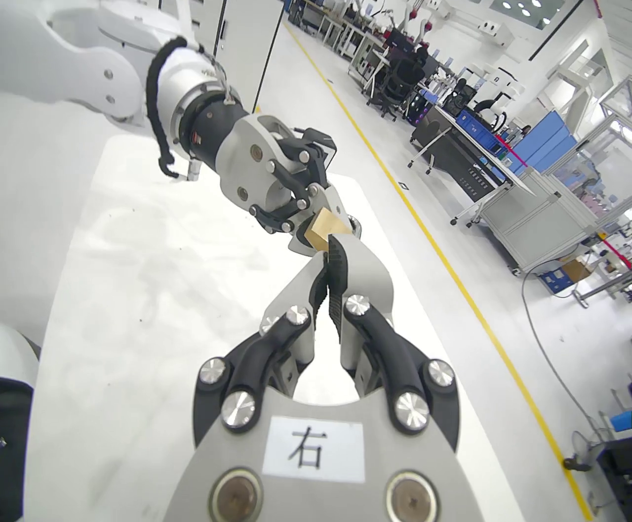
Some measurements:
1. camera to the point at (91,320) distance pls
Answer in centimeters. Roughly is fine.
About 26 cm
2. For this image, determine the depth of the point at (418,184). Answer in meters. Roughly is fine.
About 2.96 m
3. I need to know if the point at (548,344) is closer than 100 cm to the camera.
No
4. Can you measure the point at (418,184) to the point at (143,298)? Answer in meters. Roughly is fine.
About 3.17 m
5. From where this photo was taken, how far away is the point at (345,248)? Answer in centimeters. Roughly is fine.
About 10 cm
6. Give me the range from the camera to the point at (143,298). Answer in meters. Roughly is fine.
About 0.30 m
